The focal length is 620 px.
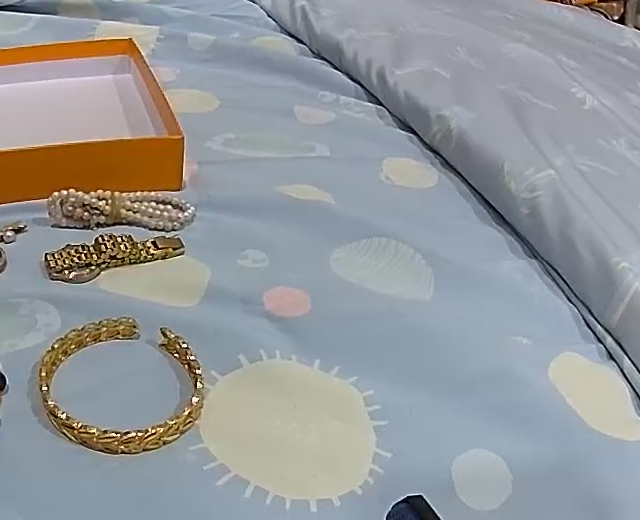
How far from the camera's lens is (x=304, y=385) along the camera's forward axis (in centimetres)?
22.3

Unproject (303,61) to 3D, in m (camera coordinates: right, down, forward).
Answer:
(-0.007, -0.168, 0.512)

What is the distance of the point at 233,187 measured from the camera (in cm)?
32.7

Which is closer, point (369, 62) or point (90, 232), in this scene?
point (90, 232)

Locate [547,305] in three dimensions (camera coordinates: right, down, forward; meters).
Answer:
(0.115, 0.019, 0.293)

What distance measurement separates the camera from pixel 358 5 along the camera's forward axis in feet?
2.02

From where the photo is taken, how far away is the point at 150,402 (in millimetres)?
202

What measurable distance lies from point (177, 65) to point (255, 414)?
370 millimetres

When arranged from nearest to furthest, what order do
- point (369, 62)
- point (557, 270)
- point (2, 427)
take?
point (2, 427) → point (557, 270) → point (369, 62)

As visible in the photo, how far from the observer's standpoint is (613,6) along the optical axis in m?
0.97

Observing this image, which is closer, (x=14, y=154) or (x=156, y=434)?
(x=156, y=434)

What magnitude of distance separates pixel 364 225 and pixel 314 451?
0.481ft

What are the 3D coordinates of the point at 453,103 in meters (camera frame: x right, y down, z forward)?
(0.097, -0.108, 0.417)

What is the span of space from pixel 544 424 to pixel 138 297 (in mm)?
172

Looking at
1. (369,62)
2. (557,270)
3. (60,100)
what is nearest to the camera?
(557,270)

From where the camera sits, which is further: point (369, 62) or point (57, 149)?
point (369, 62)

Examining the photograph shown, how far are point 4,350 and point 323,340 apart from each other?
4.89 inches

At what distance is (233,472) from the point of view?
18.6cm

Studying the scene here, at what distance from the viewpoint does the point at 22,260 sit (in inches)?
9.95

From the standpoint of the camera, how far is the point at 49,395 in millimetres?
189

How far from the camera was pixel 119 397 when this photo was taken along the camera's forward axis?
0.661 ft

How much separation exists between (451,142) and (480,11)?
0.45 metres

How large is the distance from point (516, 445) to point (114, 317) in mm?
164
